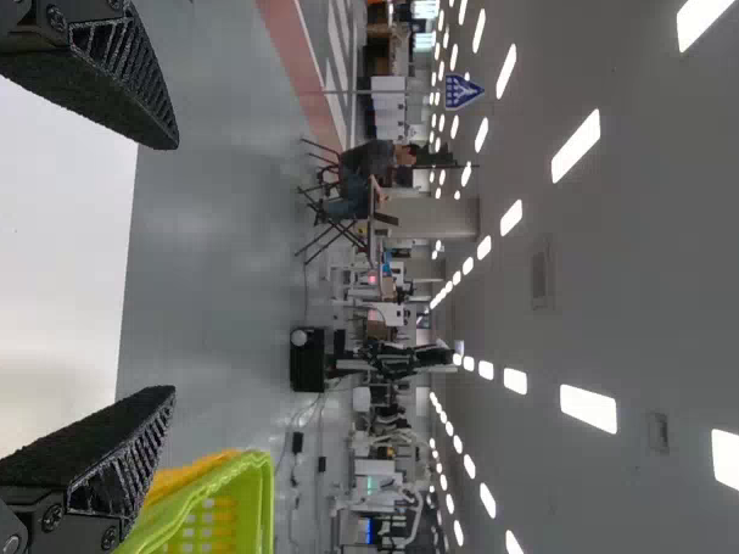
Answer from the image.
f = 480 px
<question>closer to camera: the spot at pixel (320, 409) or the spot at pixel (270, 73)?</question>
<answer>spot at pixel (270, 73)</answer>
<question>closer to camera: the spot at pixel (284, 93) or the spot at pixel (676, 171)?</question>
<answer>spot at pixel (676, 171)</answer>
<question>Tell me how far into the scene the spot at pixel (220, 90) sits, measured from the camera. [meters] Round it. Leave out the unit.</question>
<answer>2.7</answer>
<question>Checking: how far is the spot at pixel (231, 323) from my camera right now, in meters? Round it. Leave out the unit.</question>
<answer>3.0</answer>
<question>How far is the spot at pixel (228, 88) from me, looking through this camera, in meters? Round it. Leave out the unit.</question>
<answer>2.8</answer>
